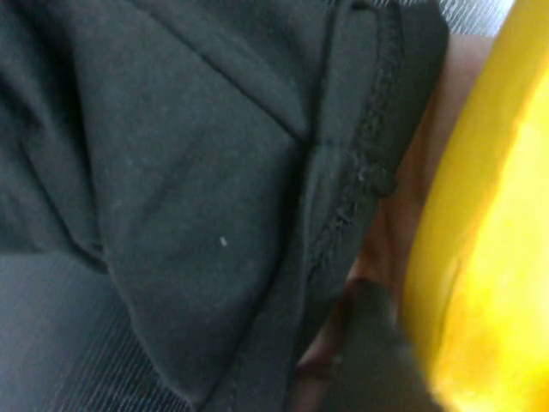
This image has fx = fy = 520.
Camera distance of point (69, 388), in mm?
Roughly 319 millimetres
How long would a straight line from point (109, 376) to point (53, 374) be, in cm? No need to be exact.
Roughly 4 centimetres
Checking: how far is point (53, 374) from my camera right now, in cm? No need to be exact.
Roughly 32 centimetres
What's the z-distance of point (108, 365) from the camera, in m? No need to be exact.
Roughly 0.31 metres
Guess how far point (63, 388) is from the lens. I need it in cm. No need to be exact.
Roughly 32 centimetres
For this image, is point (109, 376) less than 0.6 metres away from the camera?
Yes
